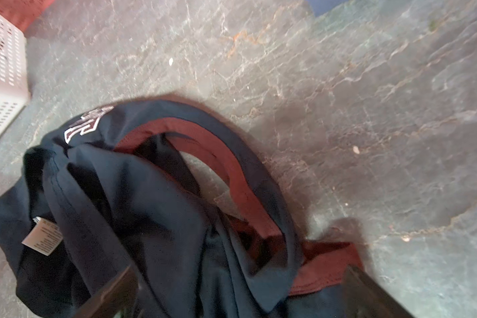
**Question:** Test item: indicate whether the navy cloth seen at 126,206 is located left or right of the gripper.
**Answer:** Left.

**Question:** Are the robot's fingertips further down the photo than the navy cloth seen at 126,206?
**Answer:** Yes.

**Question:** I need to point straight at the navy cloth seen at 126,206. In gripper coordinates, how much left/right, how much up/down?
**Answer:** 11cm to the left and 6cm down.

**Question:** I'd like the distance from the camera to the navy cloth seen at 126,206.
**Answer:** Roughly 23cm.

